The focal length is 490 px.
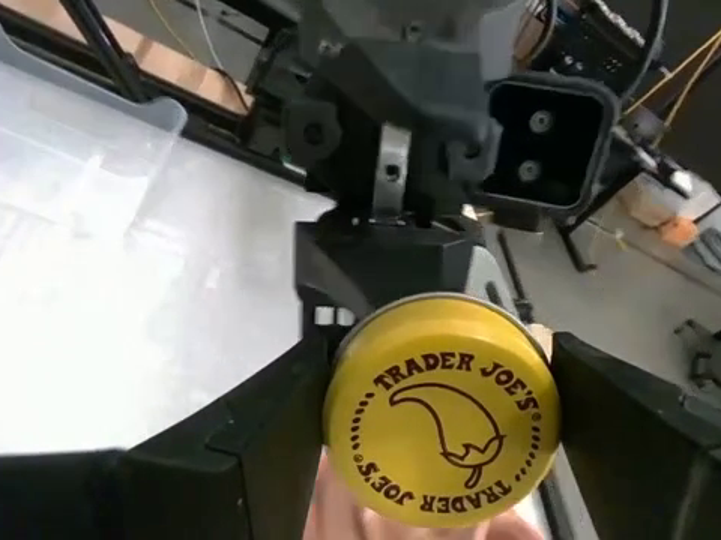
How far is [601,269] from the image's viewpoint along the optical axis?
3451 millimetres

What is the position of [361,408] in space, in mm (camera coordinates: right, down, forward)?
(0, 26, 91)

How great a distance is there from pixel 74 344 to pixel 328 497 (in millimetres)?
224

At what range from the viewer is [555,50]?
2171mm

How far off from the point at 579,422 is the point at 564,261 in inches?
134.35

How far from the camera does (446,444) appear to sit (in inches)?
3.54

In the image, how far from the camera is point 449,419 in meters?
0.089

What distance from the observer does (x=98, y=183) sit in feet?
1.615

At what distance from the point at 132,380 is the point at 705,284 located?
18.054 feet

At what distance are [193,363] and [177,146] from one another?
0.288m

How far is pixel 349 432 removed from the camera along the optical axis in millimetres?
92

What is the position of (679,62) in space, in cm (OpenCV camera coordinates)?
(165.3, -107.9, 238.2)

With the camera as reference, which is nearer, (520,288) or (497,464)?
(497,464)

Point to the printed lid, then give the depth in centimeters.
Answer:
[442,405], 8.8 centimeters

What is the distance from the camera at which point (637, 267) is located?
3.900 metres

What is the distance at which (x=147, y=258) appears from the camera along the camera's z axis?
466mm

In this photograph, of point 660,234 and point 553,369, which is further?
point 660,234

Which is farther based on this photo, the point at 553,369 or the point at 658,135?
the point at 658,135
